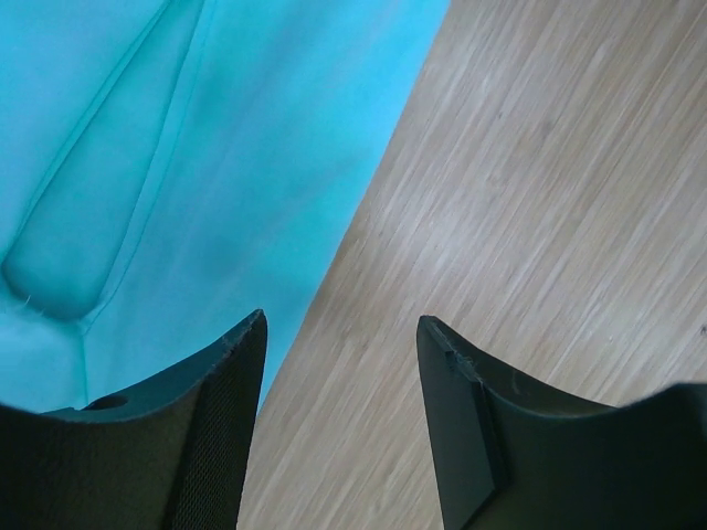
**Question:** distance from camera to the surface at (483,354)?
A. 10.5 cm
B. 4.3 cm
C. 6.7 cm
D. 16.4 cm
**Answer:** A

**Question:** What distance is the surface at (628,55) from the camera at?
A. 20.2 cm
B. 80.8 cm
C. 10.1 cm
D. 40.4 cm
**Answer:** A

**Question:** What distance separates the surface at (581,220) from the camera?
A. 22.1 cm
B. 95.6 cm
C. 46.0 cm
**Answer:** A

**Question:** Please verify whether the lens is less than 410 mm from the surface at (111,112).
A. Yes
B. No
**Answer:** A

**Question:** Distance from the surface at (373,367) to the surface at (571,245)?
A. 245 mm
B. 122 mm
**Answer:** B

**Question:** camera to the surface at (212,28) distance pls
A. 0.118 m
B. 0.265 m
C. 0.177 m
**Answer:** C

